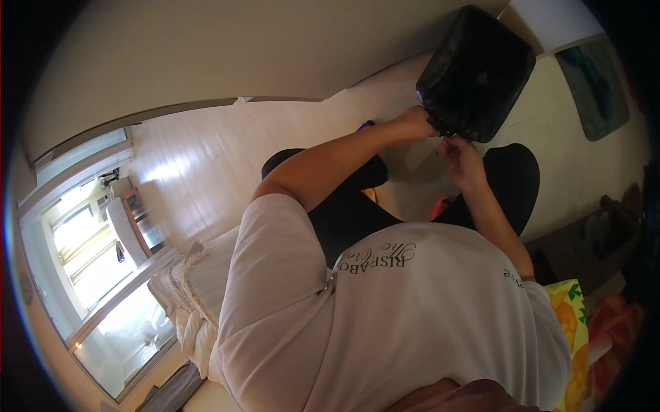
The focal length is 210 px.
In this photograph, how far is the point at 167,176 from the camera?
132.1cm

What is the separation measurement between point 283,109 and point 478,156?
2.419ft

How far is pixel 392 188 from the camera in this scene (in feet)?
2.454

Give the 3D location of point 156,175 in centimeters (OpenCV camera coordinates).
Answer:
(-163.2, -35.0, 139.6)

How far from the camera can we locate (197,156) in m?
1.073

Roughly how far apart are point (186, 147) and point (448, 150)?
4.615 ft

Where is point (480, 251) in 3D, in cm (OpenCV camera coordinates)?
(16.9, 4.3, 20.0)

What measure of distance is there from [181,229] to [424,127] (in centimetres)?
206.6

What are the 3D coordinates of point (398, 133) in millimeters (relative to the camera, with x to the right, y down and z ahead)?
(101, -128, 308)

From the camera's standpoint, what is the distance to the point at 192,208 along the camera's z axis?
1363 mm

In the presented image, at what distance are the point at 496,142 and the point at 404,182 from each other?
0.367m

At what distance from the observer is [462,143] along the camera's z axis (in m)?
0.318

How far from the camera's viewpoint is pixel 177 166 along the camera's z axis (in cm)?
119.2

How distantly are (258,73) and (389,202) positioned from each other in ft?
2.129

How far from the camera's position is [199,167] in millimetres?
1108

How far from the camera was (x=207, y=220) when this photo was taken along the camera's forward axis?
136.7 centimetres

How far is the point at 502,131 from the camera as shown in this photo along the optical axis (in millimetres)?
478

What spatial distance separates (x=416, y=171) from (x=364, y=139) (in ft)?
1.495
